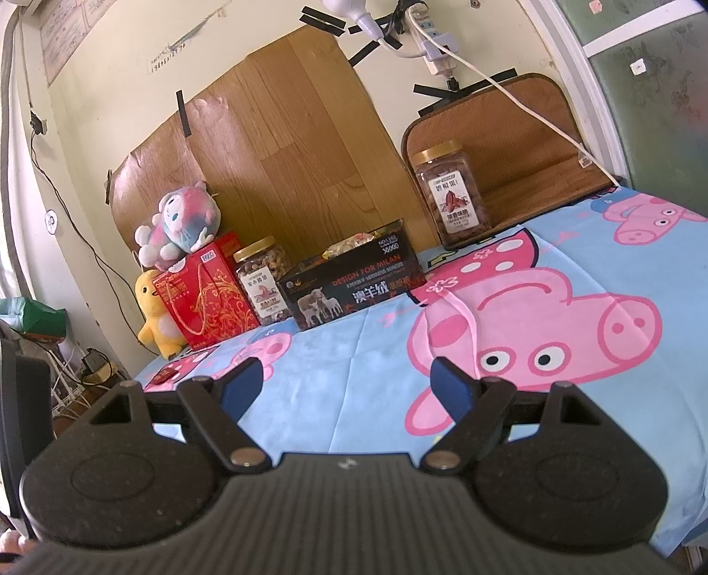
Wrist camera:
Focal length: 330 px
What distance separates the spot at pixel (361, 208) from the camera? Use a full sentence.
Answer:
The camera is separated from the spot at pixel (361, 208) by 65.0cm.
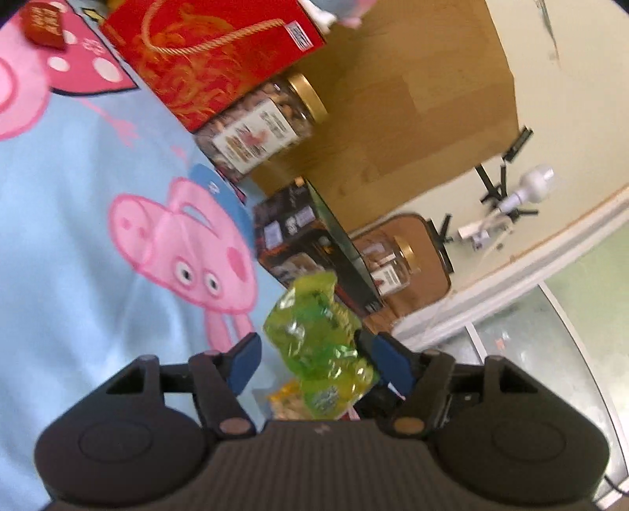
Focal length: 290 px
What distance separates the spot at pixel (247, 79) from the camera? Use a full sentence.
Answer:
The camera is separated from the spot at pixel (247, 79) by 26.8cm.
